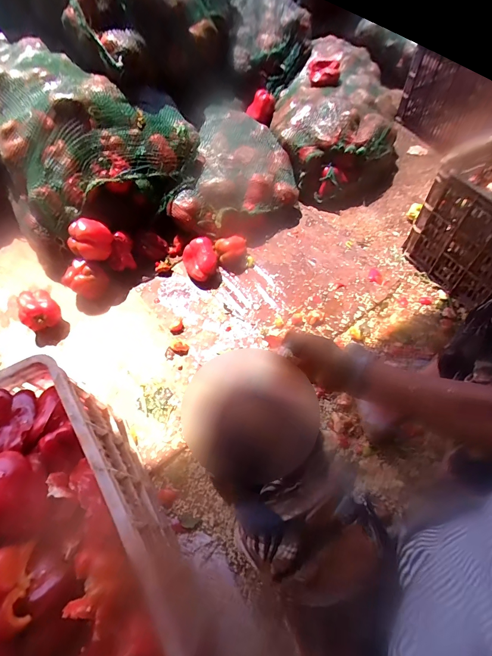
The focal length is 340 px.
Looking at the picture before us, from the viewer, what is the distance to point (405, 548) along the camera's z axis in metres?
0.39

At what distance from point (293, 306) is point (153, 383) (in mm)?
433

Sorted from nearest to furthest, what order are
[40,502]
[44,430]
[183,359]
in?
[40,502], [44,430], [183,359]

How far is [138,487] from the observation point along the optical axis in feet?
2.02

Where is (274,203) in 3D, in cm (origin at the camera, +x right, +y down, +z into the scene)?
(9.0, -40.0, 111.2)

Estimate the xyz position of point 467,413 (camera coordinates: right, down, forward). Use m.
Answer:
(0.273, 0.105, 0.425)

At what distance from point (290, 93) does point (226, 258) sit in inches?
31.71

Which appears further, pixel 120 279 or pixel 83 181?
pixel 120 279

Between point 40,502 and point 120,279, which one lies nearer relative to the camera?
point 40,502

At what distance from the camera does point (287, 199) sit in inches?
44.45

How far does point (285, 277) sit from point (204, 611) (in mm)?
808

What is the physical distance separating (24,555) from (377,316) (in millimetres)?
893

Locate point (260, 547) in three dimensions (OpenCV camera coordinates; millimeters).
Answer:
(14, 216, 338)

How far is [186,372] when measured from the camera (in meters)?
0.87

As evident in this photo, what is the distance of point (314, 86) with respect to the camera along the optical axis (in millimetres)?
1250

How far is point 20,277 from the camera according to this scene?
1.09 metres

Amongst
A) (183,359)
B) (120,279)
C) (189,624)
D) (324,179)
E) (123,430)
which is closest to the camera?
(189,624)

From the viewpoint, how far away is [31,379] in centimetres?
57.3

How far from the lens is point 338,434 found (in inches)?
30.58

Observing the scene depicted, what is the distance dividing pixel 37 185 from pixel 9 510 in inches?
31.23

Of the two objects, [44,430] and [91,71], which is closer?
[44,430]

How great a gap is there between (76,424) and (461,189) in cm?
99.4

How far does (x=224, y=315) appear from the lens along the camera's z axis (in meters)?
0.96
